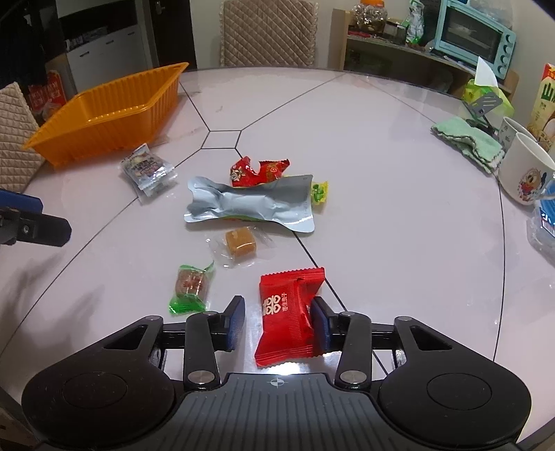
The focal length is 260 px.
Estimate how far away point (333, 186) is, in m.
0.263
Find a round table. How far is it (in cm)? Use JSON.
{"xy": [399, 207], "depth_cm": 24.6}
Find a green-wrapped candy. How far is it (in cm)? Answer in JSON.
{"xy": [190, 288], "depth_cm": 17.5}
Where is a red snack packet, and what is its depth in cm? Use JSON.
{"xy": [290, 312], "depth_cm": 15.4}
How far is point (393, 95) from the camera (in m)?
0.452
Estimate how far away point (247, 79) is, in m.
0.471
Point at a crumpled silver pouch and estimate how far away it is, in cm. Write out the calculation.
Location: (250, 204)
Endpoints: (187, 205), (311, 203)
Size in the image = √((311 - 187)² + (205 - 203)²) = 124 px
Physical size ≈ 11.3 cm
Depth = focal length × physical size / size in the image = 260 × 11.3 / 124 = 23.7 cm
